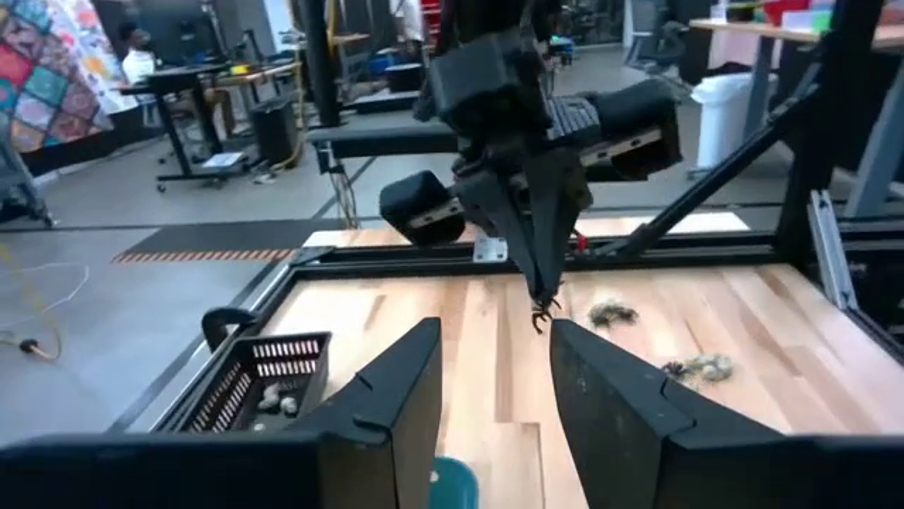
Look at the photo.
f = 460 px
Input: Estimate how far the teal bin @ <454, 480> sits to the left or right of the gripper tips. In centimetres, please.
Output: left by 1.2 centimeters
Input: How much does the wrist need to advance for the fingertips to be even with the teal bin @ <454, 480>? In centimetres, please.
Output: 16.6 centimeters
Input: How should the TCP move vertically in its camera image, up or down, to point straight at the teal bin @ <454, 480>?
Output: down
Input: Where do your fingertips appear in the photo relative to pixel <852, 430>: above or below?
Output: above
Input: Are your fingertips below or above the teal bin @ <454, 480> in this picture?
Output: above
